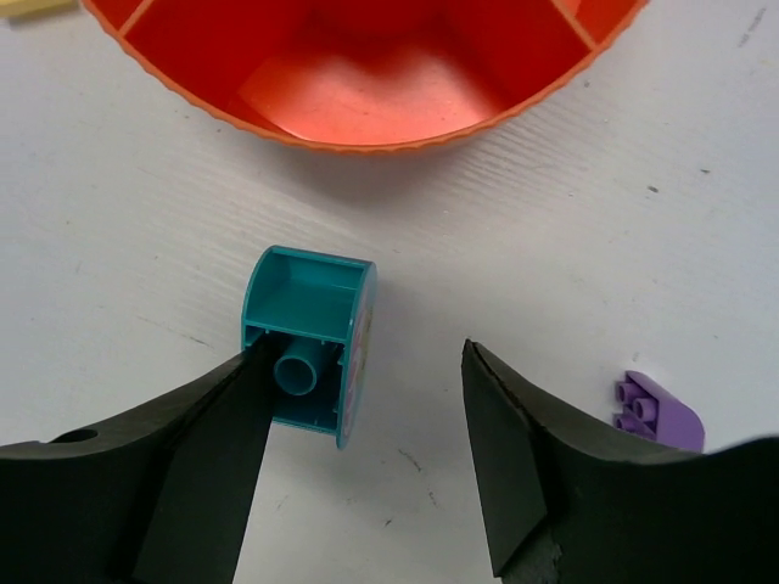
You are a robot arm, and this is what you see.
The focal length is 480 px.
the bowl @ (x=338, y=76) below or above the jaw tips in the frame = above
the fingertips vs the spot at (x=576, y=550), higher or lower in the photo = higher
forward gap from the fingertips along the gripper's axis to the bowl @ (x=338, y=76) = 3.7 inches
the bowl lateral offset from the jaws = left by 0.5 inches
